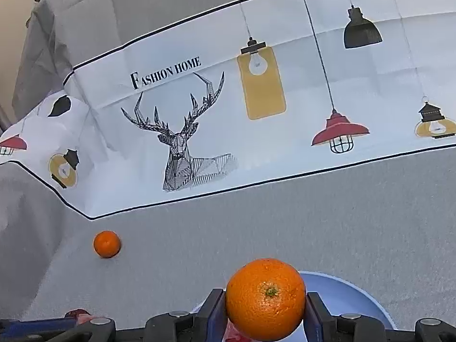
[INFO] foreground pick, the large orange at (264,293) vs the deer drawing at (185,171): The large orange
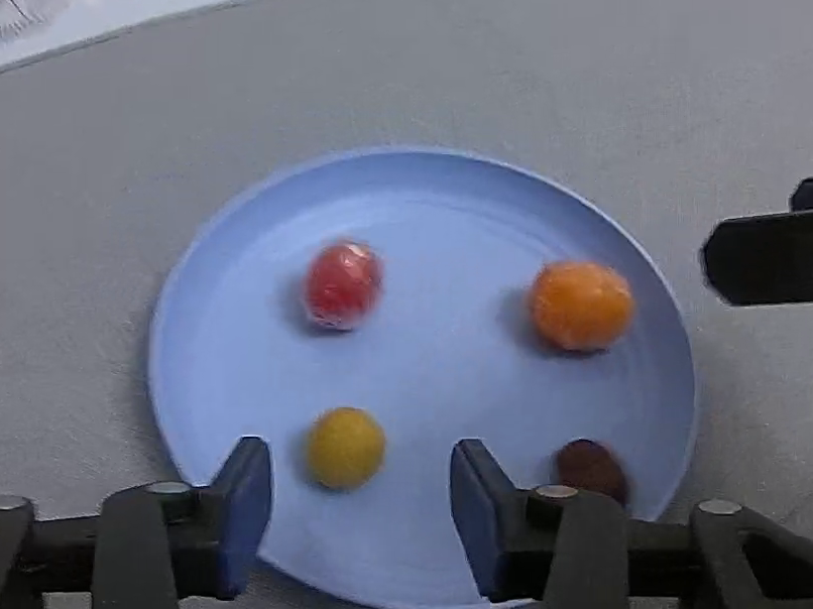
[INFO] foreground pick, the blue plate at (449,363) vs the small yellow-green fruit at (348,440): The small yellow-green fruit
